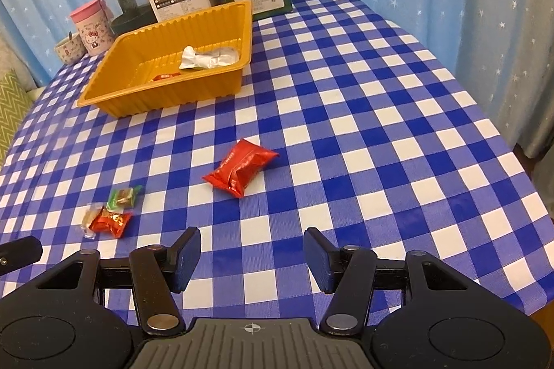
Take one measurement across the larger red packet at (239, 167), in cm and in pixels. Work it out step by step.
Physical size ≈ 5.8 cm
Edges: (220, 190), (259, 145)
Apparent size = √((259 - 220)² + (190 - 145)²) = 60 px
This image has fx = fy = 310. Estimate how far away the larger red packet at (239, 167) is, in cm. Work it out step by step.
Depth = focal length × physical size / apparent size = 310 × 5.8 / 60 = 30.0 cm
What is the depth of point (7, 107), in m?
0.985
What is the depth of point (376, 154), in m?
0.293
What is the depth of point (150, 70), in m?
0.524
